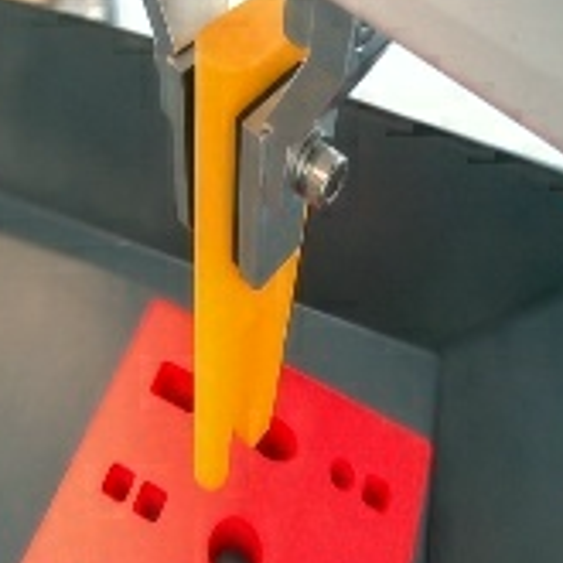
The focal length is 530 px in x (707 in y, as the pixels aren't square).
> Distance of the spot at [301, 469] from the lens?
That's 15in.
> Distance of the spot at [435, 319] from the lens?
That's 19in.
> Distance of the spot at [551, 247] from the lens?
That's 17in.
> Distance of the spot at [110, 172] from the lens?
That's 19in.
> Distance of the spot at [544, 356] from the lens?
That's 17in.
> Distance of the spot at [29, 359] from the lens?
That's 17in.
